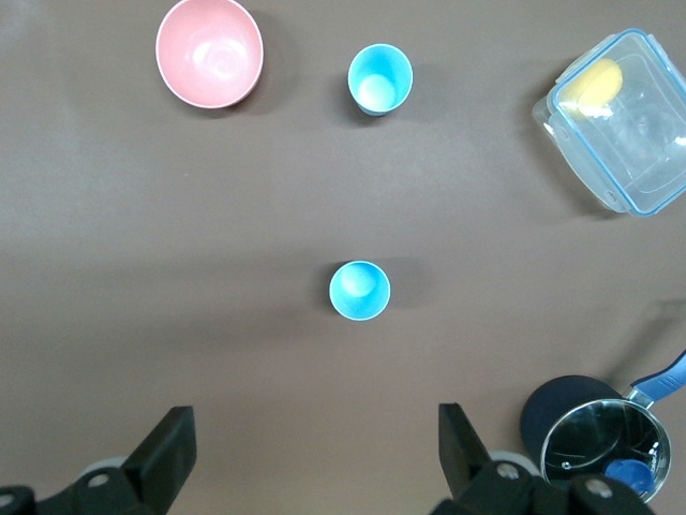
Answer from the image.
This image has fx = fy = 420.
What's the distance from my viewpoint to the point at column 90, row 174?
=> 582 mm
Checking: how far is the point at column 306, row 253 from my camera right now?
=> 597 mm
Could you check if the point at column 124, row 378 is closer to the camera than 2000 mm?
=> yes
